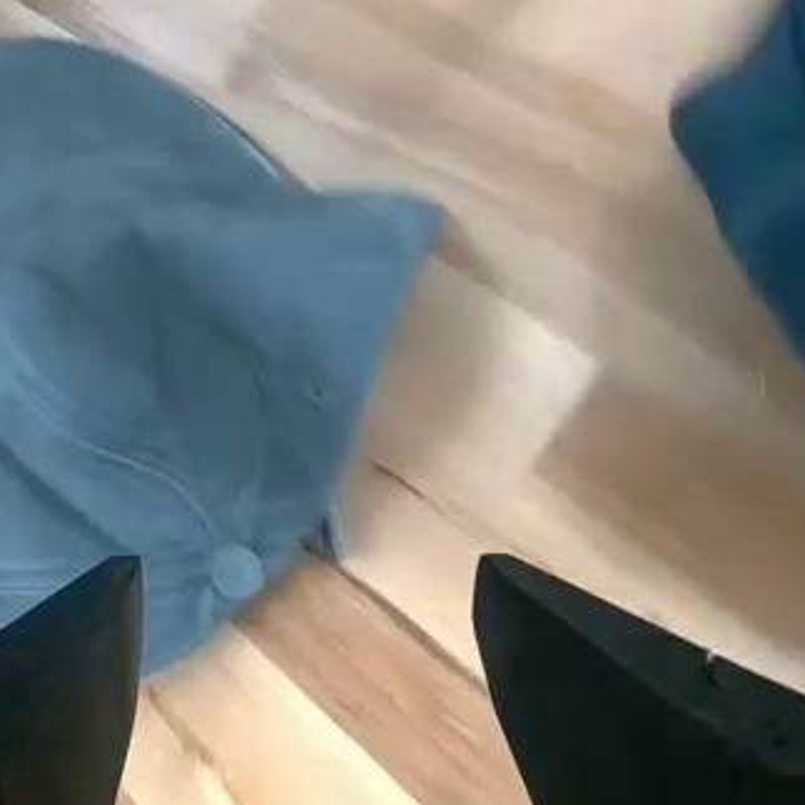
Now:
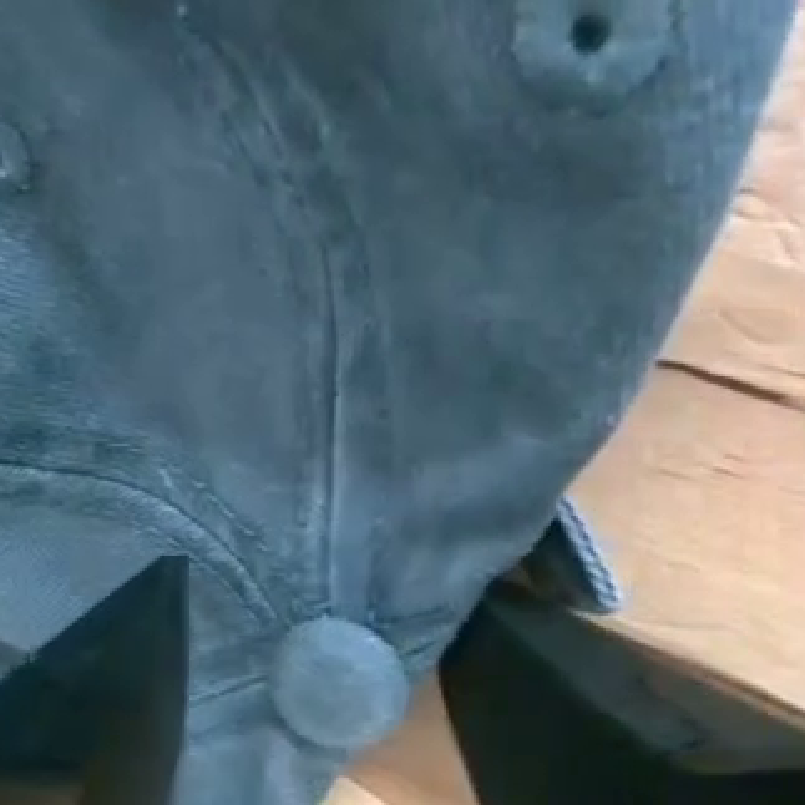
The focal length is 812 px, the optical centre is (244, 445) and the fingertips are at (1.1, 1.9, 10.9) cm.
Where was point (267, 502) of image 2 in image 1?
[222, 495]
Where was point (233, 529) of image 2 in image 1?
[205, 502]
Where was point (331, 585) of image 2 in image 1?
[242, 531]
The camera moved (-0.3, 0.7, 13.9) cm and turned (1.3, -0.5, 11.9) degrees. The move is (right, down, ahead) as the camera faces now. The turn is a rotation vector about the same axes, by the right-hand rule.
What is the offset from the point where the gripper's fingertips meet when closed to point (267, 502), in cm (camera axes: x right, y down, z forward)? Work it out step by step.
Same point in image 1: (222, 495)
Lens distortion: too large to triangulate
Depth by eye ≈ 9.4 cm
Right of the camera = (x - centre x) · depth / focal length = (267 - 244) · 9.4 / 812 = 0.3 cm
Down from the camera = (y - centre y) · depth / focal length = (502 - 445) · 9.4 / 812 = 0.7 cm
Offset = (right, down, depth) - fingertips = (0.3, 0.7, 9.4) - (1.1, 1.9, 10.9) = (-0.8, -1.2, -1.5) cm
Between the fingers? maybe
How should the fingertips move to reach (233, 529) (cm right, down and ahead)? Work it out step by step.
Same point in image 1: (205, 502)
Lens distortion: too large to triangulate
Depth by eye ≈ 9.7 cm
Right of the camera = (x - centre x) · depth / focal length = (233 - 244) · 9.7 / 812 = -0.1 cm
Down from the camera = (y - centre y) · depth / focal length = (529 - 445) · 9.7 / 812 = 1.0 cm
Offset = (right, down, depth) - fingertips = (-0.1, 1.0, 9.7) - (1.1, 1.9, 10.9) = (-1.2, -0.9, -1.2) cm
Between the fingers? maybe
